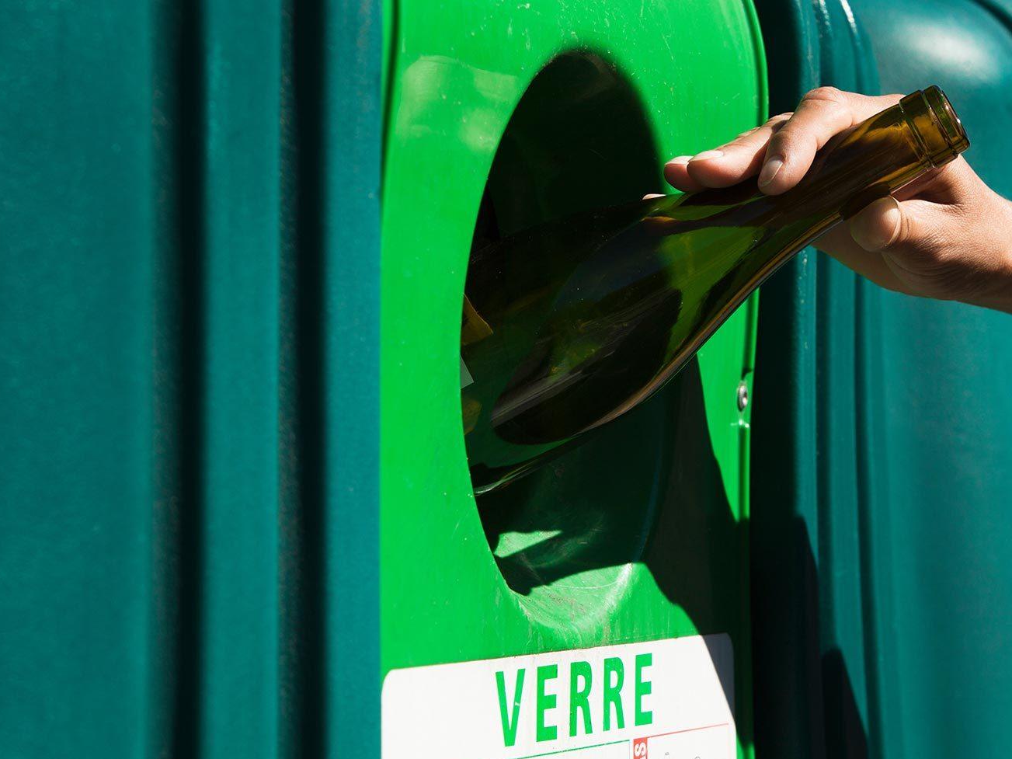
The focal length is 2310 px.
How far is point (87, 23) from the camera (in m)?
0.818
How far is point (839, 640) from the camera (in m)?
1.128
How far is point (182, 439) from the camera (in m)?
0.837
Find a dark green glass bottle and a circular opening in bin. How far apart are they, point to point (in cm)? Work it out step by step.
Dark green glass bottle: pixel (649, 288), depth: about 101.0 cm
Circular opening in bin: pixel (630, 451), depth: about 107.1 cm
Gap in the image plane: about 7.2 cm
Depth gap = 107.1 - 101.0 = 6.1 cm
Straight-line distance = sqrt(gap in the image plane^2 + depth gap^2) = sqrt(7.2^2 + 6.1^2) = 9.4 cm
